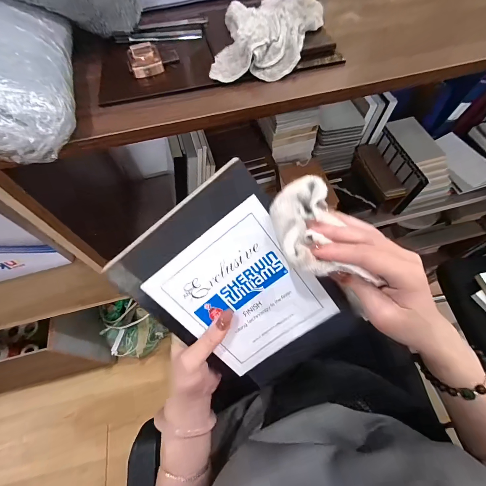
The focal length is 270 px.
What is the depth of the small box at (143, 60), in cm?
33.3
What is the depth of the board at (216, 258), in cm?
26.5
